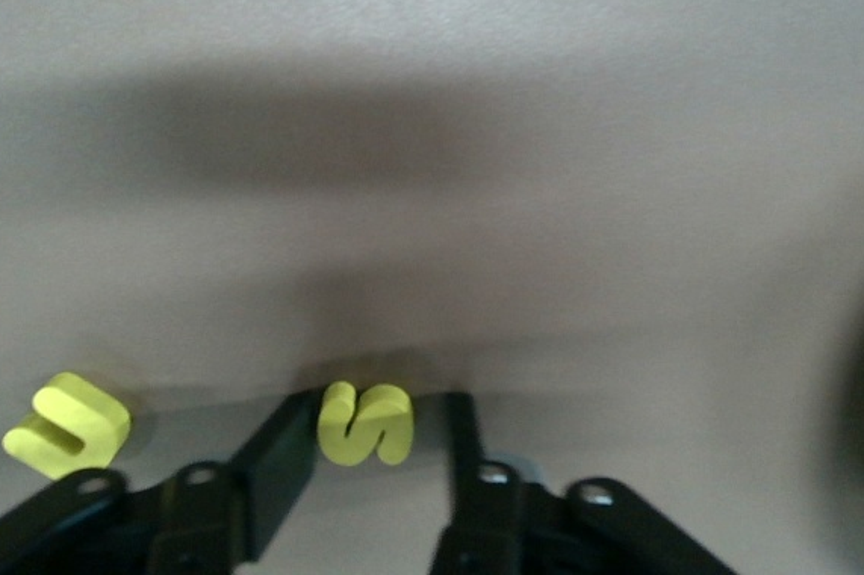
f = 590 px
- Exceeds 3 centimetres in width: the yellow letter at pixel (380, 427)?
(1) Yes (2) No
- 2
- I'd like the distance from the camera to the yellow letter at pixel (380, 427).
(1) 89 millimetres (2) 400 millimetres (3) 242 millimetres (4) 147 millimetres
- 4
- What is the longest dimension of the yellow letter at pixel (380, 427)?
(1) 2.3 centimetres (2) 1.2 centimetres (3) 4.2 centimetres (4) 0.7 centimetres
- 1
